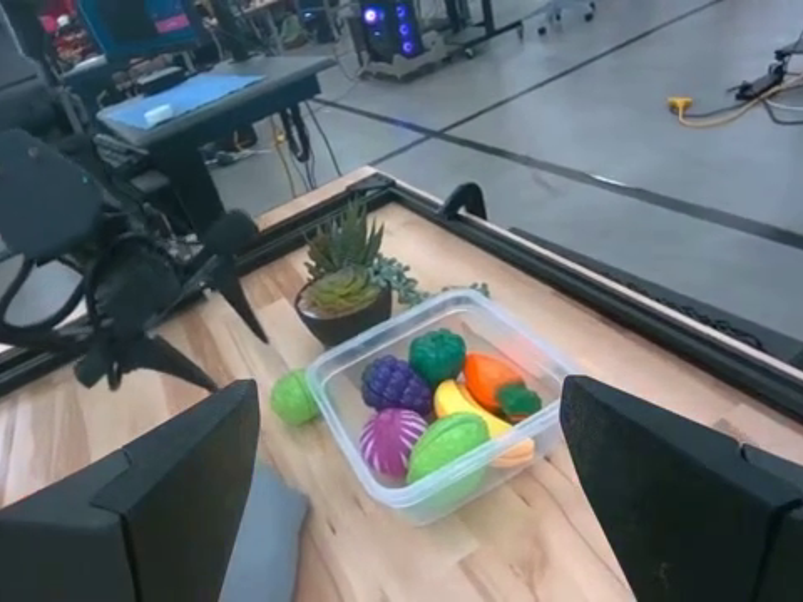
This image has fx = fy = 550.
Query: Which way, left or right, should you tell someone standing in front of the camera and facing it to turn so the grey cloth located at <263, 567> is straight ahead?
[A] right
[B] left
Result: [A]
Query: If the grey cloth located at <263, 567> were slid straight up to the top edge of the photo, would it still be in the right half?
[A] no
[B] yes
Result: [A]
